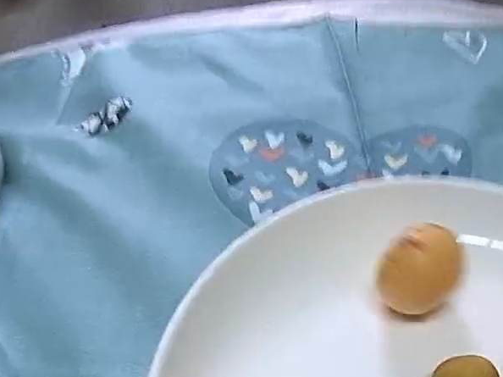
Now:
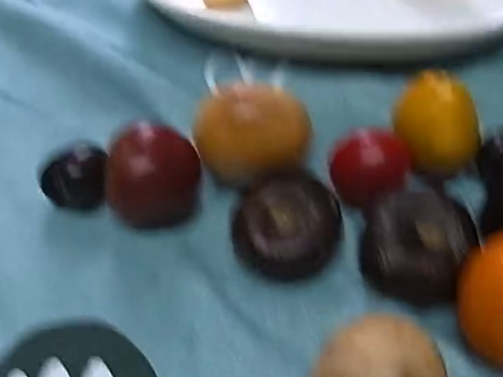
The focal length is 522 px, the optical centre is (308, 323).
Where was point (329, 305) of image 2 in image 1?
out of view
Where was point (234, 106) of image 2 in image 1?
out of view
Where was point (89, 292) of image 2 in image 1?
out of view
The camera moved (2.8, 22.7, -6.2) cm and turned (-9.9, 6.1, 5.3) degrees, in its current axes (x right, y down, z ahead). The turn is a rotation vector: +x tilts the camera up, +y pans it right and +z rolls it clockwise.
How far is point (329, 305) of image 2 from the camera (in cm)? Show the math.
Same point in image 1: out of view, so can't triangulate
Depth by eye ≈ 18.1 cm
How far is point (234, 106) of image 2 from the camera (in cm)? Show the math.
Same point in image 1: out of view, so can't triangulate
Depth by eye ≈ 17.4 cm
